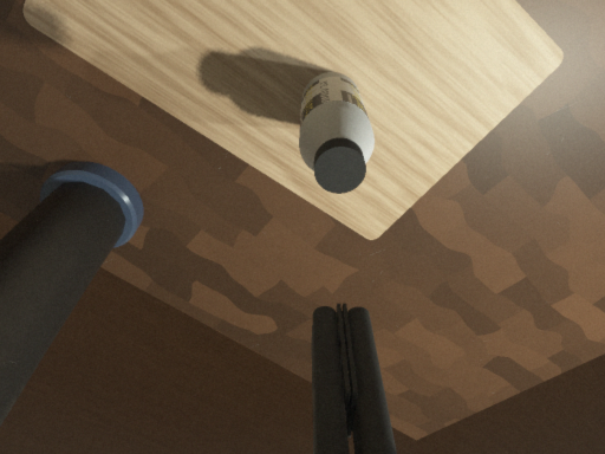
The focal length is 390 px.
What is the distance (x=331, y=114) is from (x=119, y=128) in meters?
0.210

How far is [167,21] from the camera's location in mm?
294

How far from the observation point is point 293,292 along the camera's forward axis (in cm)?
45.6

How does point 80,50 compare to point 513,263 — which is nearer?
point 80,50

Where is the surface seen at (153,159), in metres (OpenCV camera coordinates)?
(-0.139, -0.063, 0.361)

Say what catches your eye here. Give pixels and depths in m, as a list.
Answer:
- bottle [334,133]: 0.230 m

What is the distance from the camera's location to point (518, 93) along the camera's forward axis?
1.050ft

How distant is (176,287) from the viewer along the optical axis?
0.455m

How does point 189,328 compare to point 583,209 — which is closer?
point 583,209

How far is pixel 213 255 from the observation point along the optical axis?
1.400 ft

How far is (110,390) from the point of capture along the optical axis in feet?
6.854

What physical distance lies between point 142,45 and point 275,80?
0.107 m

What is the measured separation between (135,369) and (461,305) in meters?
1.941

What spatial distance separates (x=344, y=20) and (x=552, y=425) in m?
2.684

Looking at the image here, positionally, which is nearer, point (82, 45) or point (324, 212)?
point (82, 45)

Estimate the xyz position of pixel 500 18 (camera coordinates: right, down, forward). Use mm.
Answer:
(147, -155, 289)

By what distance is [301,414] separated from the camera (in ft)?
7.179

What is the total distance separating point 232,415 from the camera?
2.209 m
